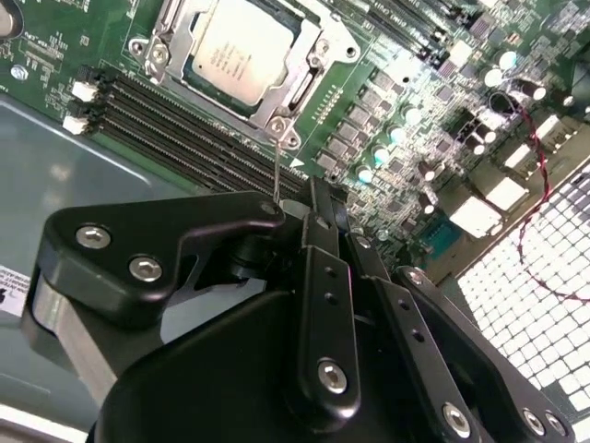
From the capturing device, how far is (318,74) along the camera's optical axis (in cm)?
18.4

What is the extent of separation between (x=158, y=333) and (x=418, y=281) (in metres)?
0.081

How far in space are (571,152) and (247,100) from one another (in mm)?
163

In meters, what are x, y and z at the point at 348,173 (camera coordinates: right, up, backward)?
(0.032, 0.027, -0.217)

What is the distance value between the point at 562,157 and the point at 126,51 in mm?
228

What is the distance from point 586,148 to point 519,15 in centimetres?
7.0

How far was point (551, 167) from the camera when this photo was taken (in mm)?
182

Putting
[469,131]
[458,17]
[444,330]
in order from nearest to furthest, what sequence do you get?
[444,330]
[458,17]
[469,131]

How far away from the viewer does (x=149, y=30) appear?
18.2cm

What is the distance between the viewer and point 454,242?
22.1cm

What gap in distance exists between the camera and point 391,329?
3.31 inches

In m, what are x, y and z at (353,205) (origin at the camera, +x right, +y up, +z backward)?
(0.037, 0.009, -0.226)

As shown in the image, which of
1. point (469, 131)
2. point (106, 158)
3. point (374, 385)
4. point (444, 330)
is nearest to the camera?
point (374, 385)

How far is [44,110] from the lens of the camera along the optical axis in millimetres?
207

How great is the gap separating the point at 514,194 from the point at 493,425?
0.140 m

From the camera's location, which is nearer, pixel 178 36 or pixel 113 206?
pixel 113 206

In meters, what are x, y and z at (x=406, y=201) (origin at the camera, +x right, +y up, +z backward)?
(0.069, 0.011, -0.224)

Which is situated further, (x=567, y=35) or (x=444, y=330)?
(x=567, y=35)

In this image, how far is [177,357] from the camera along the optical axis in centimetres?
6.2

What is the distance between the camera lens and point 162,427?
51mm

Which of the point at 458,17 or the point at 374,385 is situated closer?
the point at 374,385

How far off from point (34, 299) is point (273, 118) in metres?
0.147

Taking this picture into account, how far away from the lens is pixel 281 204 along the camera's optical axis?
0.130 meters
